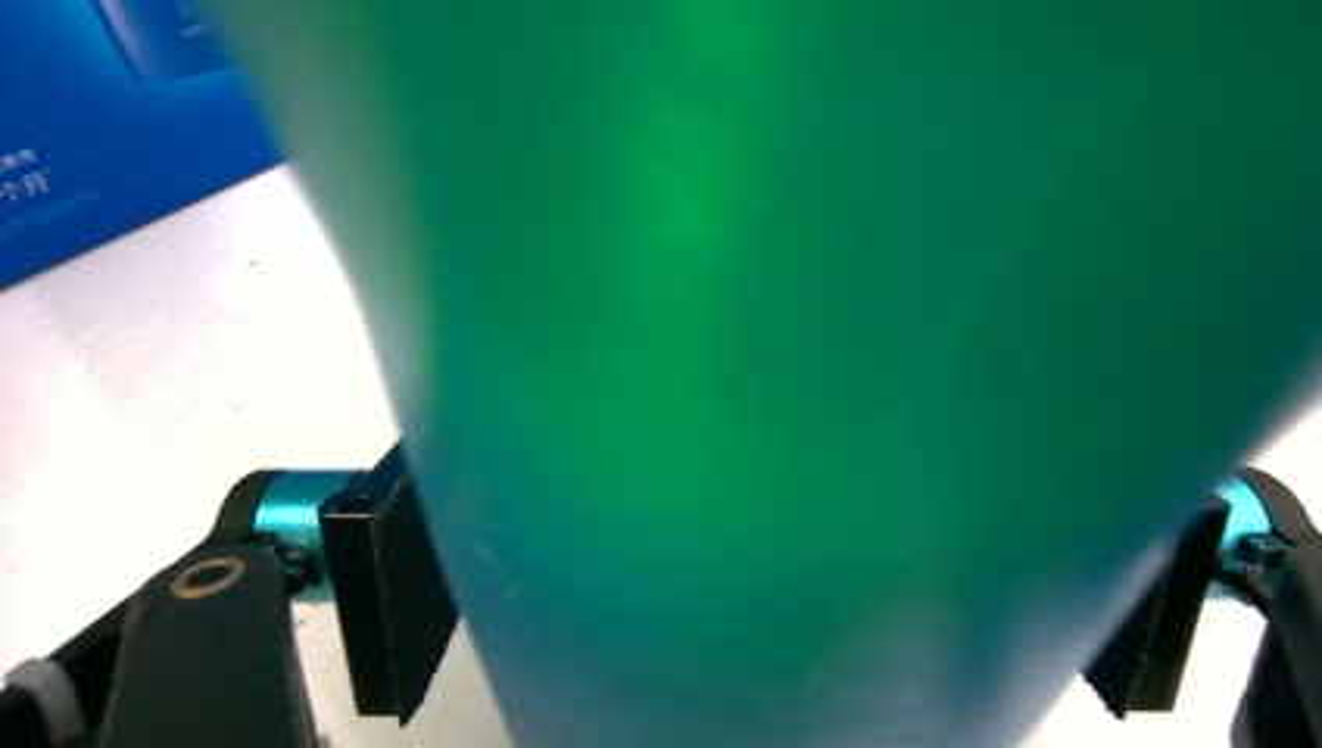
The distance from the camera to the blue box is 242 mm.
